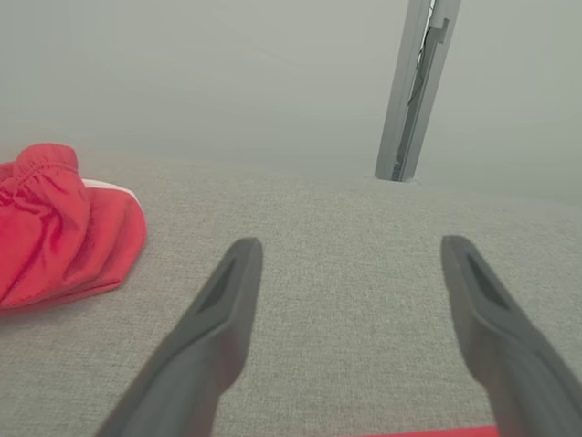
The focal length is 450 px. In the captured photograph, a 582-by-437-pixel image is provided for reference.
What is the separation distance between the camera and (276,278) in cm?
28.8

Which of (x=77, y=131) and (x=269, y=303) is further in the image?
(x=77, y=131)

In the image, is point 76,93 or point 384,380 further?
point 76,93

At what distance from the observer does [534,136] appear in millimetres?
689

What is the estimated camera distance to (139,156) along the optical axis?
17.59 inches

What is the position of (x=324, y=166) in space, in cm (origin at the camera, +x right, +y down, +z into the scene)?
(5.6, -8.4, 73.8)

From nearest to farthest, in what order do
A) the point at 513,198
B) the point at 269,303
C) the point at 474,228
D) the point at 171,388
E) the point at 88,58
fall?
the point at 171,388 → the point at 269,303 → the point at 474,228 → the point at 513,198 → the point at 88,58

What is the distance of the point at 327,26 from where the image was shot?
62.7 cm

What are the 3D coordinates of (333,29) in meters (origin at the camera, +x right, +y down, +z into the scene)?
(0.059, -0.269, 0.629)

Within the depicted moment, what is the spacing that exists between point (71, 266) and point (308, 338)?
0.416 ft

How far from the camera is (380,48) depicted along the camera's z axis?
2.091 feet

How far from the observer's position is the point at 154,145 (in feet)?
2.435

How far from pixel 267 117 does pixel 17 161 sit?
0.452m

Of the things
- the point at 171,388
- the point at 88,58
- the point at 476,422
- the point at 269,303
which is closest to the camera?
the point at 171,388

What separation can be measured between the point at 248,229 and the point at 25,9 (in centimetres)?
54.2

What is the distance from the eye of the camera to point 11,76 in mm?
700

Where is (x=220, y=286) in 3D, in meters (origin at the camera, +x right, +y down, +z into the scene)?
(-0.013, 0.013, 0.092)

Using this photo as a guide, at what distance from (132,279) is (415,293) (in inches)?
6.69

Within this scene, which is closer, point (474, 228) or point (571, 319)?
point (571, 319)

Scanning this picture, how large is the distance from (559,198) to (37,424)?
79.6 centimetres

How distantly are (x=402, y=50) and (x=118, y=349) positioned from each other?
1.849 ft

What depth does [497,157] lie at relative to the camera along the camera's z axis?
0.716 m

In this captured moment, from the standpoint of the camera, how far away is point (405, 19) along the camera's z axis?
2.017 ft
